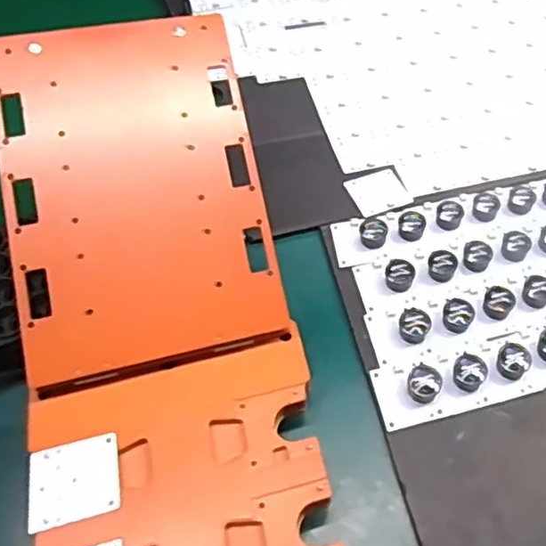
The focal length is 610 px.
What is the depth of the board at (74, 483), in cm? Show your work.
Edges: (114, 434), (29, 533)
Real size ≈ 7.5 cm
Size in the image = √((114 - 29)² + (533 - 434)²) = 130 px
Depth = focal length · real size / size in the image = 610 · 7.5 / 130 = 35.2 cm
